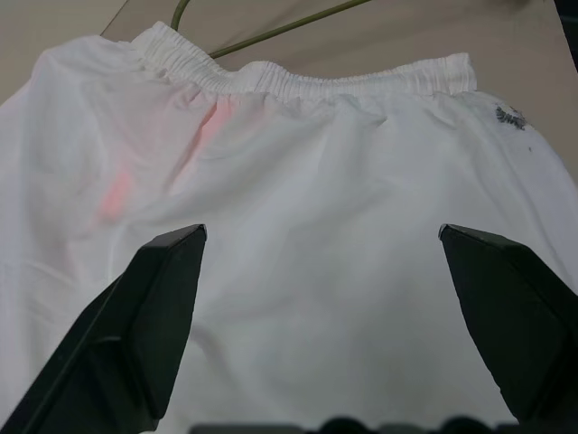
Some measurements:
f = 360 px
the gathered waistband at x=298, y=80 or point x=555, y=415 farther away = gathered waistband at x=298, y=80
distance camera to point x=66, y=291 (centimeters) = 17.8
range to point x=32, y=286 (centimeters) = 18.2
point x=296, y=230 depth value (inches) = 7.0
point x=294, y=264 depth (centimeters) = 16.9
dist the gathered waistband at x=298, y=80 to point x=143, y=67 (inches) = 4.9
